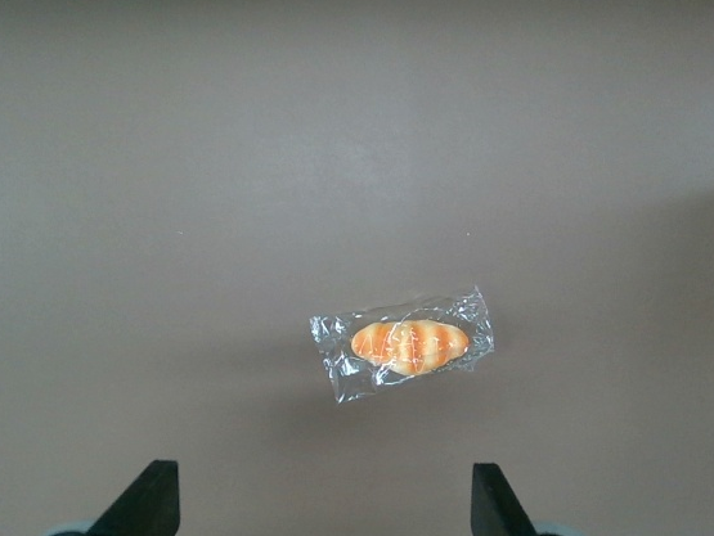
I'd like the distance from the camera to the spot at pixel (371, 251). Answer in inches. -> Maybe 23.0 inches.
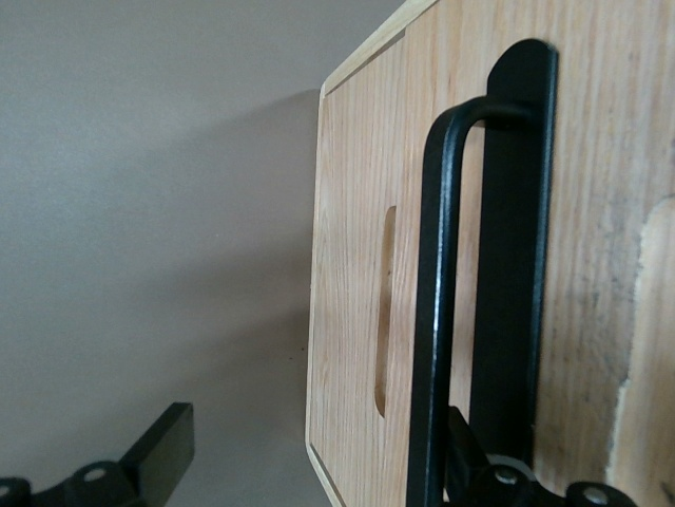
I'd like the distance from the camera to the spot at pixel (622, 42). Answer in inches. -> Maybe 4.3 inches.
